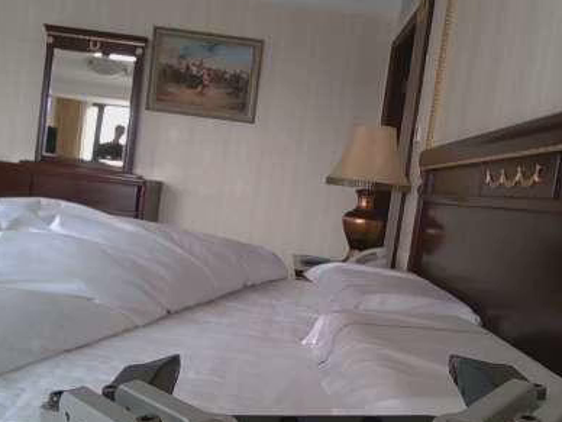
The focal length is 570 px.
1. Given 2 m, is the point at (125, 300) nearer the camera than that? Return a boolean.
True
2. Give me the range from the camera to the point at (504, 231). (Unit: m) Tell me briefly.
It's about 1.54 m away.
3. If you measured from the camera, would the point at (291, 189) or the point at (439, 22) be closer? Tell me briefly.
The point at (439, 22), by the look of it.
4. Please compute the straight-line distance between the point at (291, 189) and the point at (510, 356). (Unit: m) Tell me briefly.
About 3.23 m.
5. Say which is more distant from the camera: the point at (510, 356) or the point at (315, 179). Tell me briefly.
I think the point at (315, 179).
